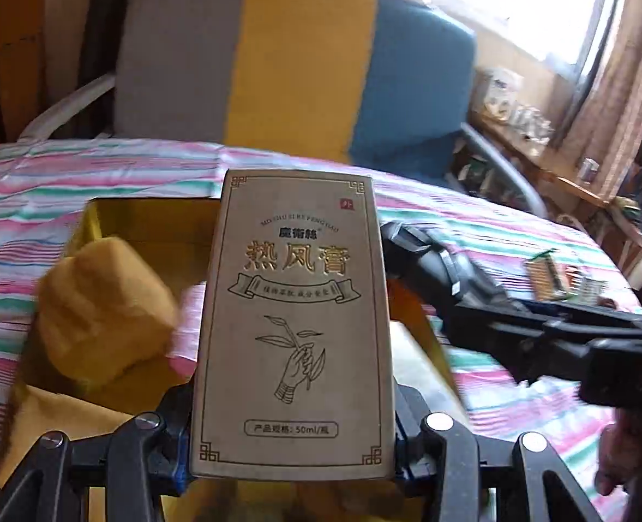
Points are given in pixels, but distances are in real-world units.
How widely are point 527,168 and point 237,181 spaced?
3.658 ft

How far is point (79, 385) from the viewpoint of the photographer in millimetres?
177

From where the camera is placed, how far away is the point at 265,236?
0.096 meters

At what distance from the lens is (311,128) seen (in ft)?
3.119

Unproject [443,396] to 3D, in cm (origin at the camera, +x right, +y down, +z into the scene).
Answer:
(7.6, 8.2, 18.4)

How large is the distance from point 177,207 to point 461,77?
104.0 cm

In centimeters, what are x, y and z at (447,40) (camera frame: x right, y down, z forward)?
(42.4, -70.7, 85.6)

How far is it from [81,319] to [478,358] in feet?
1.081

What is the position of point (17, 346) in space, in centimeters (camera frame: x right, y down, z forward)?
(-24.1, 6.8, 17.9)

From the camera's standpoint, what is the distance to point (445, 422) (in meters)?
0.074

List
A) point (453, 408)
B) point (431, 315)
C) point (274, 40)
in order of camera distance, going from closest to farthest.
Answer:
point (453, 408)
point (431, 315)
point (274, 40)

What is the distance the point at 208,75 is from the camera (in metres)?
0.825

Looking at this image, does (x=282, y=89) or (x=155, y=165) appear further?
(x=282, y=89)

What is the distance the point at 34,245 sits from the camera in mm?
252

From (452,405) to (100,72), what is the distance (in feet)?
3.936

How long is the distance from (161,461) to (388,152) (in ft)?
3.492

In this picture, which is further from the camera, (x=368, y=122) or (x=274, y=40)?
(x=368, y=122)

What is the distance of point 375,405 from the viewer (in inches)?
2.97

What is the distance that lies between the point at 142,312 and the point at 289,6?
0.957 metres

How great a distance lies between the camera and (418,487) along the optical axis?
0.063 m

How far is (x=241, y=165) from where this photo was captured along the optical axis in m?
0.438

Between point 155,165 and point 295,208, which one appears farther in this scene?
point 155,165

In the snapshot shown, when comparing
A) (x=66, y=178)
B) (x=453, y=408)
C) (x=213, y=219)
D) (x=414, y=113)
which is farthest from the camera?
(x=414, y=113)
